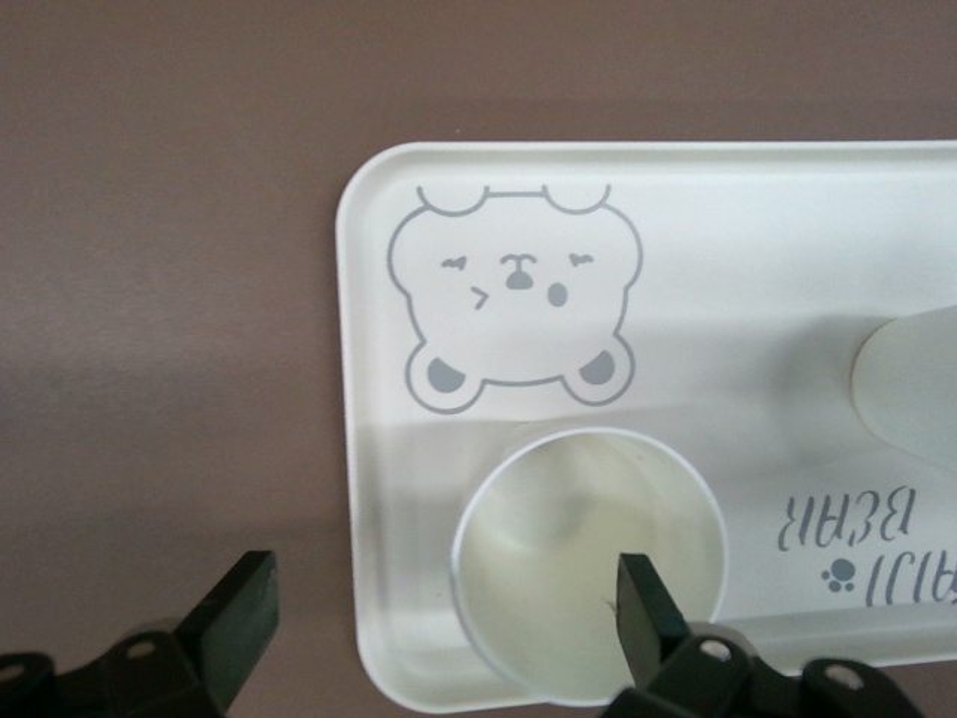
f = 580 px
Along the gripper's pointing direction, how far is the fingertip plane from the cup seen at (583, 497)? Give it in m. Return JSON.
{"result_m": 0.077}
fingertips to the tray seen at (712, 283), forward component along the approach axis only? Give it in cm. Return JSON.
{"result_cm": 8.7}
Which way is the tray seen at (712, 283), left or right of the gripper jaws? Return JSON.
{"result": "right"}
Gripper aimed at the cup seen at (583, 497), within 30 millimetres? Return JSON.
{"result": false}
